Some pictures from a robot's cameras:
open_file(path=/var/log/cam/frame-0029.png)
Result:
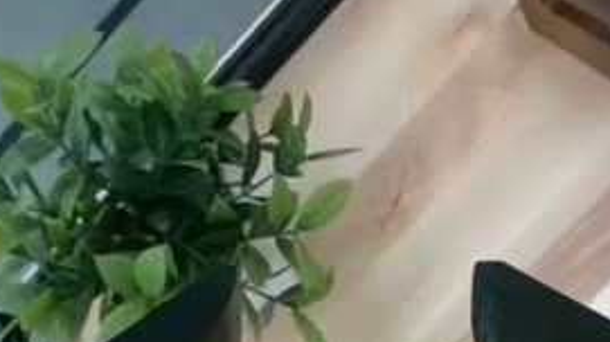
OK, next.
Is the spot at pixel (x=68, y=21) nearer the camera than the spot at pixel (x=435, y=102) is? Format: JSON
{"result": false}
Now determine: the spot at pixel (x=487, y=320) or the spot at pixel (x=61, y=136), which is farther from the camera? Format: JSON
{"result": "spot at pixel (x=61, y=136)"}
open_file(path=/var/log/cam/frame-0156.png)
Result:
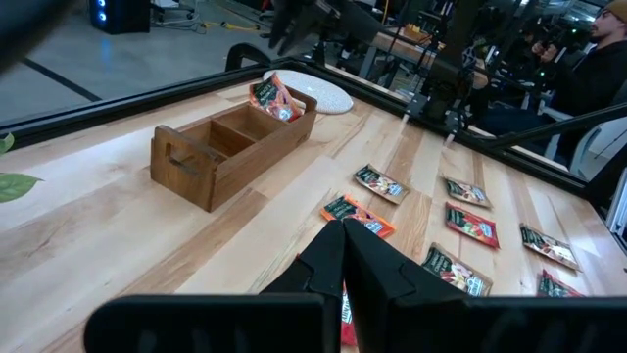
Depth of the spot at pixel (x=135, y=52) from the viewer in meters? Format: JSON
{"result_m": 2.730}
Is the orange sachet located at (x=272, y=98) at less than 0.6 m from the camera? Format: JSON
{"result": true}
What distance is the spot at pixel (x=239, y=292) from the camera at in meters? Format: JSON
{"result_m": 0.255}
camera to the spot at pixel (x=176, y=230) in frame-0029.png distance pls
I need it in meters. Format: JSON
{"result_m": 0.303}
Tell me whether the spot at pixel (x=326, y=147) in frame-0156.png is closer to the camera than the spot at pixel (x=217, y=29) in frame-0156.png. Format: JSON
{"result": true}
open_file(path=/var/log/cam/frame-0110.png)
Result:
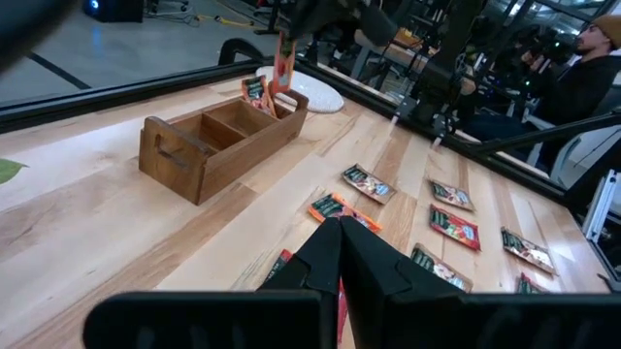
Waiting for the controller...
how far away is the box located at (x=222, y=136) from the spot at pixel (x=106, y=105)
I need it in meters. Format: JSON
{"result_m": 0.158}
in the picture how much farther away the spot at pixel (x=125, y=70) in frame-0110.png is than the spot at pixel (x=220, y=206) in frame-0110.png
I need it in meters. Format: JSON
{"result_m": 1.937}
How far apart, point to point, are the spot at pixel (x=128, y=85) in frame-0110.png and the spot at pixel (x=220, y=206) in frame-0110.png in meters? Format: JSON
{"result_m": 0.243}
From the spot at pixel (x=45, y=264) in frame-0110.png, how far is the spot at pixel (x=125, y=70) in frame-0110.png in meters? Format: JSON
{"result_m": 2.494}
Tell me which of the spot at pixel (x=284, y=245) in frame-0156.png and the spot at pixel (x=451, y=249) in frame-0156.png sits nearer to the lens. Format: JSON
{"result": "spot at pixel (x=284, y=245) in frame-0156.png"}
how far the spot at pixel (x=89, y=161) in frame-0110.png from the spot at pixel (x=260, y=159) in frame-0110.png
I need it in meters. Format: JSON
{"result_m": 0.180}
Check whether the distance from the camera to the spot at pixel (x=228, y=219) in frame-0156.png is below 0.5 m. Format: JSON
{"result": true}
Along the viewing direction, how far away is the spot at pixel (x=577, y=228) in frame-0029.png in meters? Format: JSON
{"result_m": 0.324}
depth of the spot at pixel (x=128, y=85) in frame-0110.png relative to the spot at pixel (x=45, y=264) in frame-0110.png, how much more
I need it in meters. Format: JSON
{"result_m": 0.205}
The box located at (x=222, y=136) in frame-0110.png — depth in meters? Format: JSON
{"result_m": 0.370}
